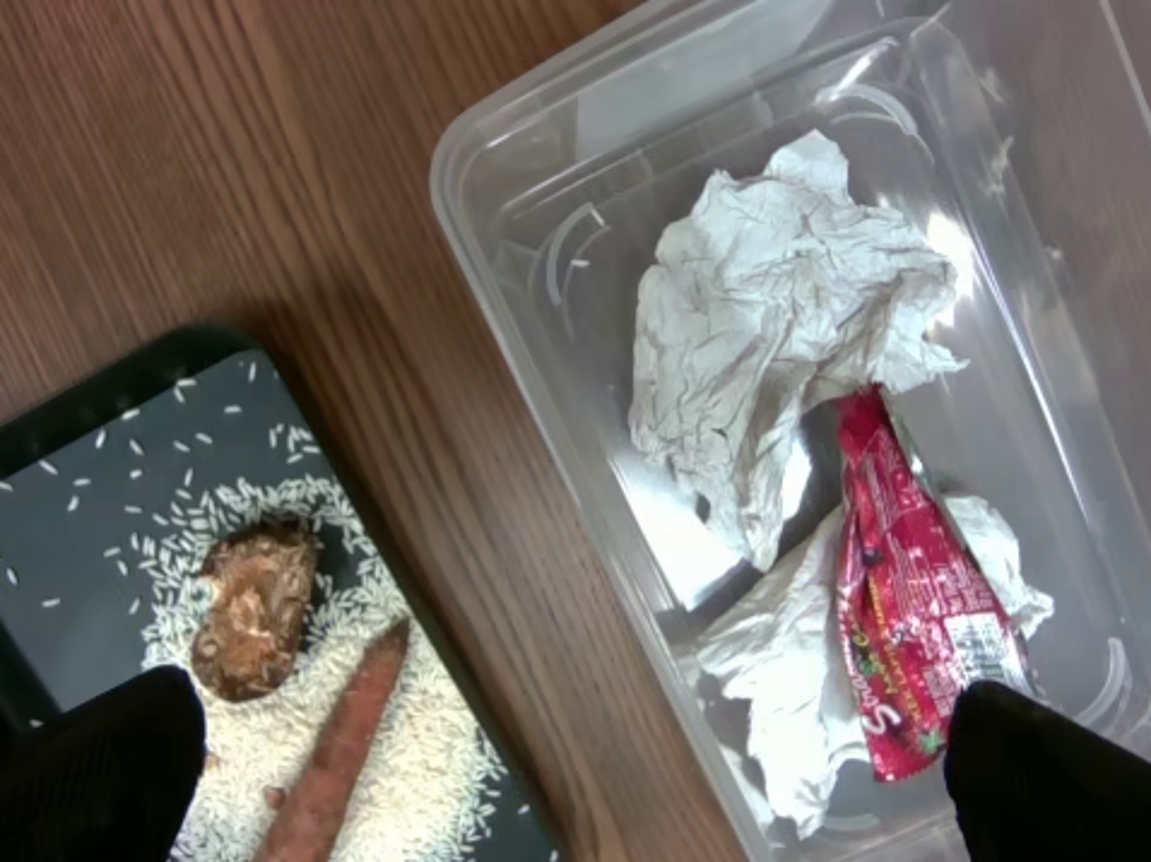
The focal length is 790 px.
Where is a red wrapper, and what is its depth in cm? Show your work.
Position in the image: (925, 627)
Edges: (836, 596), (974, 561)
Apparent size = √((974 − 836)² + (596 − 561)²) = 142 px
True size ≈ 4.8 cm
Distance from the camera = focal length × true size / apparent size = 790 × 4.8 / 142 = 26.7 cm
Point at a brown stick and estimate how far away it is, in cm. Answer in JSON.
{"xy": [304, 829], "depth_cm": 28.7}
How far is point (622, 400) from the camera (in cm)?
29.9
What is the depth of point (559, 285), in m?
0.291
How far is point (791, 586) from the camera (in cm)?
28.4
